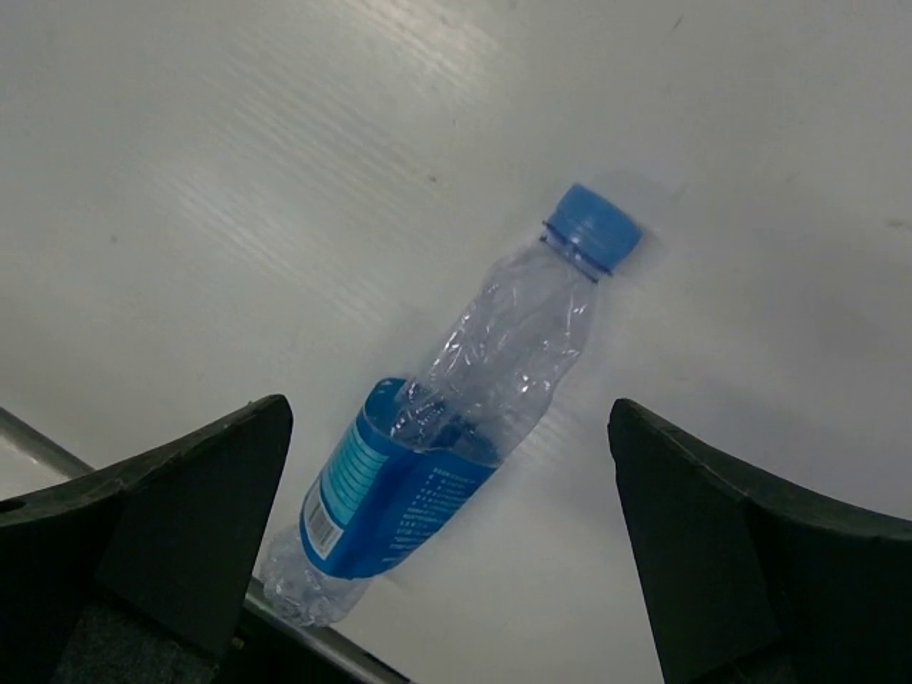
How wide is the bottle, for grasping purposes?
[1] 2.7 cm [2] 5.3 cm
[2]
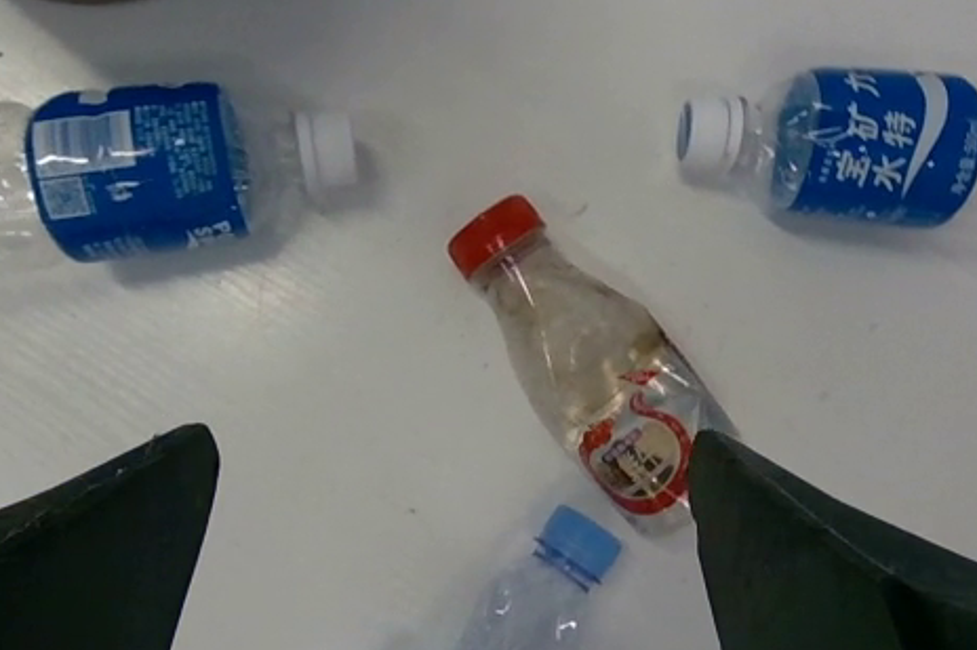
How wide is the blue label seen at (x=135, y=169), for grasping purposes?
[1] 7.4 cm [2] 1.6 cm [3] 15.9 cm [4] 3.4 cm
[1]
